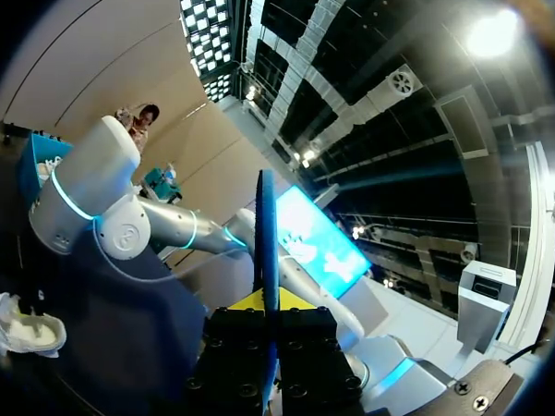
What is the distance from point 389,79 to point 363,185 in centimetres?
313.2

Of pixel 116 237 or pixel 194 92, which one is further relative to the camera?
pixel 194 92

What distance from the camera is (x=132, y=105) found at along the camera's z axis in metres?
1.608

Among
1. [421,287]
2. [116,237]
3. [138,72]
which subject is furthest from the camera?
[421,287]

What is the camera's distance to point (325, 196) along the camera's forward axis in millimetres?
6410

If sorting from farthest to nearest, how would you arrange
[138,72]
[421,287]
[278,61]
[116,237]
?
[421,287]
[278,61]
[138,72]
[116,237]

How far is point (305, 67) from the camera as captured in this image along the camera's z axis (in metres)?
3.261

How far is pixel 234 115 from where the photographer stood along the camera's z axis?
644.2 cm

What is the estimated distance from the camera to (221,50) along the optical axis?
4.044m

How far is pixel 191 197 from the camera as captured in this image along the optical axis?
2.164 meters

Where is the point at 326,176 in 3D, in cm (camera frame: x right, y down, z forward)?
(157.1, -102.7, 609.3)

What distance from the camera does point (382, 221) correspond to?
16.753 feet

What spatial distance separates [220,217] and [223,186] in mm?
371

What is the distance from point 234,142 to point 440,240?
4.804 metres

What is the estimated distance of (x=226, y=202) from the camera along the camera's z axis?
2.193 meters

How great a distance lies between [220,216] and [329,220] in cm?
120.5

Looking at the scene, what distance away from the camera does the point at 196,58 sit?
12.320 feet

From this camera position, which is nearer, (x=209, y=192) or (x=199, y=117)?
(x=209, y=192)

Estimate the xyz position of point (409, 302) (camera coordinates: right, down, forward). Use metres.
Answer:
(1.840, 1.293, 2.015)

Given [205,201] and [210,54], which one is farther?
[210,54]

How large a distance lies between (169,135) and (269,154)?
4834 mm

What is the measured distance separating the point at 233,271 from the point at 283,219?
2.878ft

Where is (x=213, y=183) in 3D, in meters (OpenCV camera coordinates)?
(-0.753, -0.293, 2.220)
